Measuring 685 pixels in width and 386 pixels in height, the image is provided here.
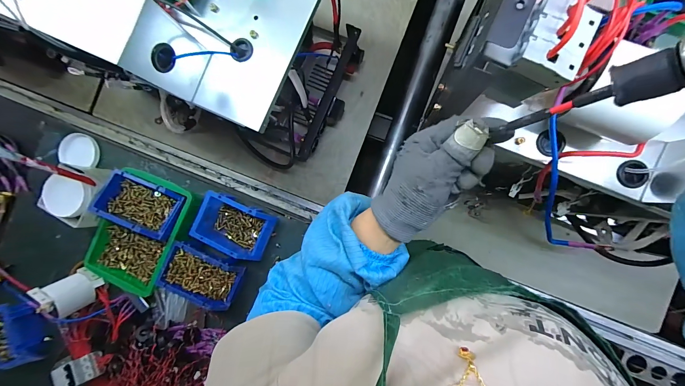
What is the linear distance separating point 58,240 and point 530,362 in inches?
40.74

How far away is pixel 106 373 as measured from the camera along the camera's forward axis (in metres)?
0.668

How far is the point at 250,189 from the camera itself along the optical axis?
712 millimetres

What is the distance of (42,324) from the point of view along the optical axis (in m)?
0.675

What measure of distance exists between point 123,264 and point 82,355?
0.247 metres

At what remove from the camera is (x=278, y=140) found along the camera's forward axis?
0.695 metres

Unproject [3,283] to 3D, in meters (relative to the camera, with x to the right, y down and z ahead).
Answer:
(-0.836, 0.224, 0.708)

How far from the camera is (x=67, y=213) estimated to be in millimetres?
610

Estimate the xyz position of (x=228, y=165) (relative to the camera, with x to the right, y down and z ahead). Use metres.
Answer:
(-0.286, -0.068, 0.723)

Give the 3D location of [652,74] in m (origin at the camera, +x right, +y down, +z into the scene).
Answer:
(0.145, -0.055, 0.134)

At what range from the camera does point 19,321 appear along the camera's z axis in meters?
0.649

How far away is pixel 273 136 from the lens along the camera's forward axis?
68.8cm

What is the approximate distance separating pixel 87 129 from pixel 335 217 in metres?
0.847

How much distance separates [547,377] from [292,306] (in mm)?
223

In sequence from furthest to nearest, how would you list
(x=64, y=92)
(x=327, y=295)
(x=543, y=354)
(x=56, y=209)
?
(x=64, y=92) → (x=56, y=209) → (x=327, y=295) → (x=543, y=354)

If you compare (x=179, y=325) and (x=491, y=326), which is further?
(x=179, y=325)

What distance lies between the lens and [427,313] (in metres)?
0.235

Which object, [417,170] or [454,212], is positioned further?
[454,212]

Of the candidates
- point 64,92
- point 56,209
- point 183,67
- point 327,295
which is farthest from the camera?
point 64,92

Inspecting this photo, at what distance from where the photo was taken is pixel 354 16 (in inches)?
26.77

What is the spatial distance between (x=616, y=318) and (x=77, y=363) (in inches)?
45.57

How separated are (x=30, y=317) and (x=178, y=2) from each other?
780 millimetres

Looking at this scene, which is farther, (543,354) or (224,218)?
(224,218)
